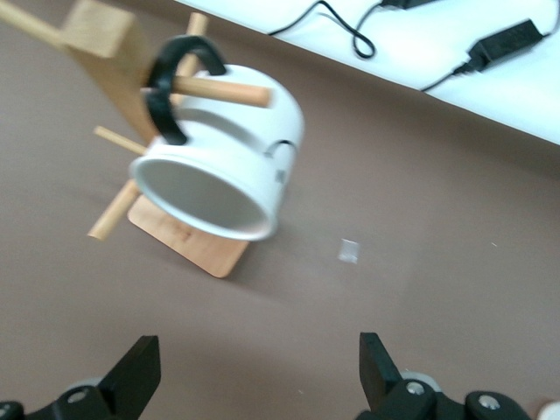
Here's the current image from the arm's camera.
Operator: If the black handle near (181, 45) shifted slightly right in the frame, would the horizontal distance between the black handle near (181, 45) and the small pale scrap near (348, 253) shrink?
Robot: yes
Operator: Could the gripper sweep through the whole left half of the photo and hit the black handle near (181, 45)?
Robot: yes
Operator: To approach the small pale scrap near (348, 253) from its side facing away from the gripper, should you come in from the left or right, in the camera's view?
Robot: right
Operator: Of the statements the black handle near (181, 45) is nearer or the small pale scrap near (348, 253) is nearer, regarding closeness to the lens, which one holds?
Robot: the black handle is nearer
